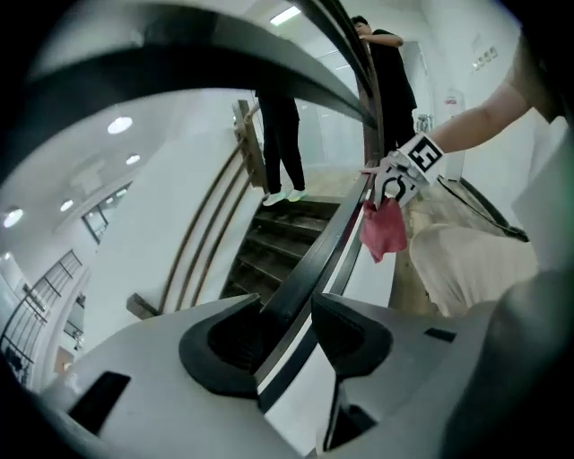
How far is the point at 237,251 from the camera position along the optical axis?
1.735 metres

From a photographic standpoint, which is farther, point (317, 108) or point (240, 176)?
point (317, 108)

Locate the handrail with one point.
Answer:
(313,259)

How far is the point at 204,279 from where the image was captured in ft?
4.726

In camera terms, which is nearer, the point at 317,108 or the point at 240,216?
the point at 240,216

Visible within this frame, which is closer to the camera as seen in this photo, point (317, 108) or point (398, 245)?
point (398, 245)

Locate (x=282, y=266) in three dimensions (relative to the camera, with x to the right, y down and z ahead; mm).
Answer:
(-76, 393, 1357)

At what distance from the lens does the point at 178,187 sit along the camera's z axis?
112.6 cm

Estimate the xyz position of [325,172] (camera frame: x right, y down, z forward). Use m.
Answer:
(0.717, -1.125, 2.581)

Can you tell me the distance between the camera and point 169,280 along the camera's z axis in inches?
44.30

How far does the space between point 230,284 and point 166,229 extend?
99.6cm

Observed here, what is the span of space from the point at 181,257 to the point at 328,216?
63.97 inches

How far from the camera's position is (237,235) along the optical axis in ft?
5.609

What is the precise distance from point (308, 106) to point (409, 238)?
3338 mm

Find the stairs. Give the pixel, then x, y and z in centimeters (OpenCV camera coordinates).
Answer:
[269,243], at (-22.0, 16.7, 148.3)

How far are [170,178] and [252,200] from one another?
1015mm

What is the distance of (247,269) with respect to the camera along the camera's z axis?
163.4 centimetres

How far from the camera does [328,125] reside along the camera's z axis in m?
2.484

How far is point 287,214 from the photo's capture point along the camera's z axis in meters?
1.616
